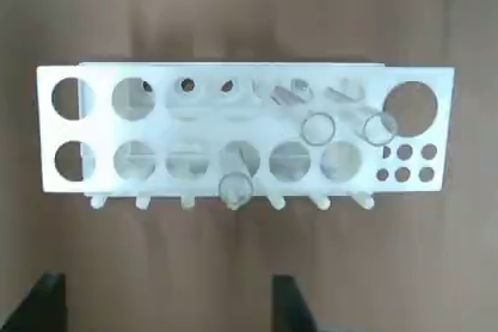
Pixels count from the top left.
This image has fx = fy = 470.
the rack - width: 7.7 cm.
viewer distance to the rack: 24.8 cm.
